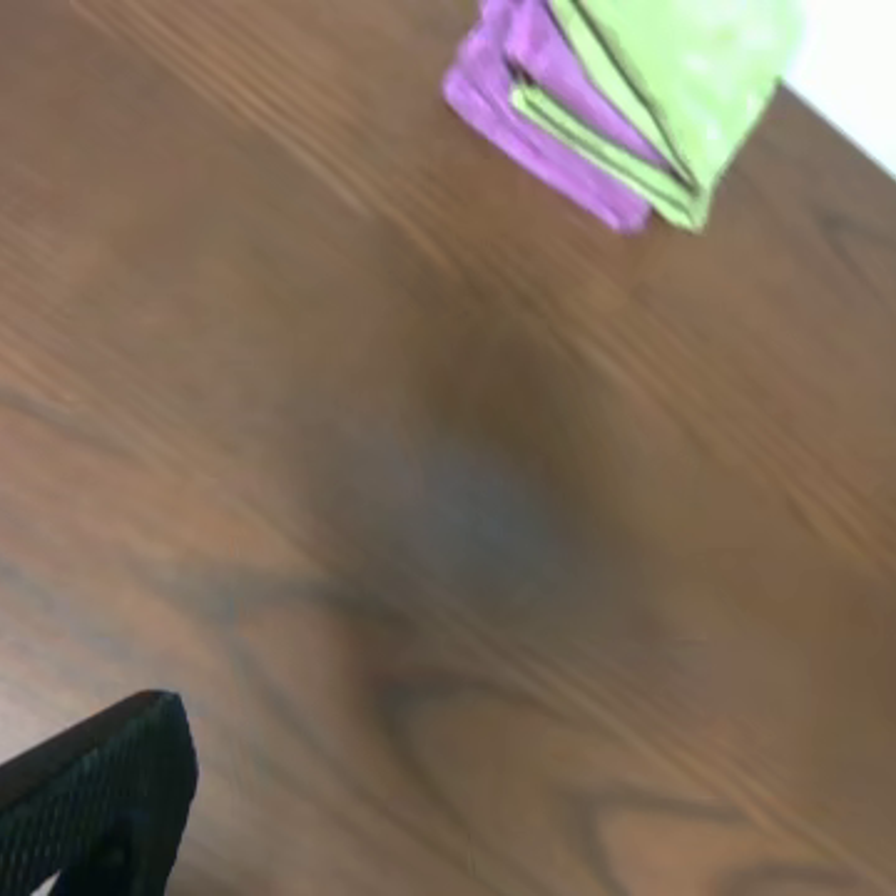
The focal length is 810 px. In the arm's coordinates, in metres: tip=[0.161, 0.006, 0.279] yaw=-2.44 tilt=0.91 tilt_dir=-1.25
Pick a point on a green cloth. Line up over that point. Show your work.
Green cloth: pixel (683, 58)
Where the gripper would land: (243, 750)
Gap right in the image ≈ 0.166 m
Gap up in the image ≈ 0.360 m
Image right, in the arm's axes = (cos(yaw), sin(yaw)) = (cos(-2.44), sin(-2.44)) = (-0.764, -0.645)
Image up, in the arm's axes = (-sin(yaw), cos(yaw)) = (0.645, -0.764)
Move = gap right * image right + gap up * image up = 0.166 * (-0.764, -0.645) + 0.360 * (0.645, -0.764) = (0.105, -0.382) m
Goal = tip + move = (0.161, 0.006) + (0.105, -0.382) = (0.266, -0.376) m
Length of the move = sqrt(0.105^2 + (-0.382)^2) = 0.396 m
Lined up already (within 0.02 m)? 0.396 >= 0.02, so no
